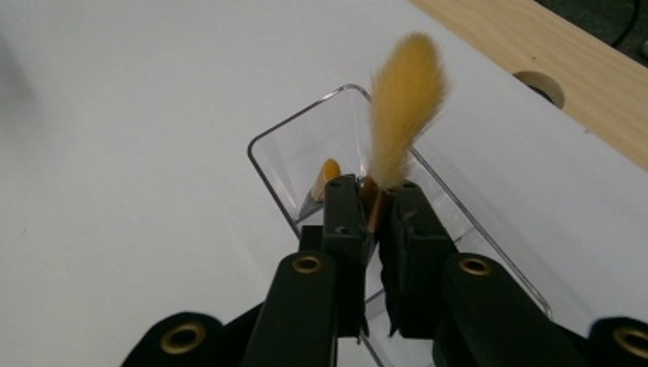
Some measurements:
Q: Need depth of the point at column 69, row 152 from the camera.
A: Approx. 0.319 metres.
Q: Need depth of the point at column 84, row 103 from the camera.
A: Approx. 0.339 metres.
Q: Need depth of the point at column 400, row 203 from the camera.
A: Approx. 0.088 metres.
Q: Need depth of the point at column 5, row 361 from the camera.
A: Approx. 0.255 metres.
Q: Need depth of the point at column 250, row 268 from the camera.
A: Approx. 0.253 metres.
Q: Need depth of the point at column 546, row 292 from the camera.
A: Approx. 0.222 metres.
